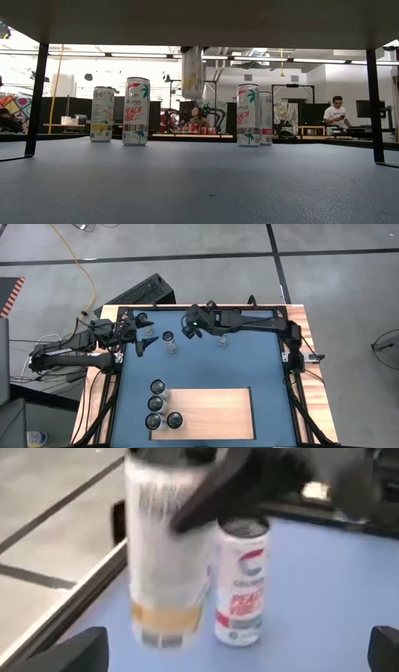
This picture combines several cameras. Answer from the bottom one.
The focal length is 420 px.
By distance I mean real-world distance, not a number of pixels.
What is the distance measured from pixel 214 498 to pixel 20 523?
2.329 metres

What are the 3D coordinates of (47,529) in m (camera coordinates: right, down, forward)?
(-0.837, -0.170, 2.316)

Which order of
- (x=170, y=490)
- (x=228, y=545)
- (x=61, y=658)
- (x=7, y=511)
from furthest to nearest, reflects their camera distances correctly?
1. (x=7, y=511)
2. (x=228, y=545)
3. (x=170, y=490)
4. (x=61, y=658)

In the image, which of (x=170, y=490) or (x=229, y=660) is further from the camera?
(x=229, y=660)

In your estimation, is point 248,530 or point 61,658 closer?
point 61,658

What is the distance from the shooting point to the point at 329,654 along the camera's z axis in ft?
1.782

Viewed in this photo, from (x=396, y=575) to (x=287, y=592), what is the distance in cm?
19.6

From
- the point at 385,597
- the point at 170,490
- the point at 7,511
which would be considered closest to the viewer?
the point at 170,490

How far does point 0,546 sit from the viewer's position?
2.153 m

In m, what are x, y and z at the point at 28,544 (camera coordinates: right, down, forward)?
(-0.879, -0.079, 2.168)

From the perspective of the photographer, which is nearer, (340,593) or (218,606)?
(218,606)

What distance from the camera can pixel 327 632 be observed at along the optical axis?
580 millimetres

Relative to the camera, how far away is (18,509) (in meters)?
2.500

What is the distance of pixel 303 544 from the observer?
786mm

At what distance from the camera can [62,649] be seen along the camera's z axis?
0.291 ft

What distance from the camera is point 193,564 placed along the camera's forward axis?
278 millimetres

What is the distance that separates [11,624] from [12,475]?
159.7cm

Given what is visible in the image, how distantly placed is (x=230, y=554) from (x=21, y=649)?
0.289m

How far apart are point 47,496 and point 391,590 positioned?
2.389 meters

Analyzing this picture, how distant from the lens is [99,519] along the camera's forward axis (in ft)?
7.851

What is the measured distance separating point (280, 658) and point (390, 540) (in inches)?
15.48

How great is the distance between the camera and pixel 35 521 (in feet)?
7.904

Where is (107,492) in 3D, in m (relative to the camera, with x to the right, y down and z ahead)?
(-0.584, -0.430, 2.702)
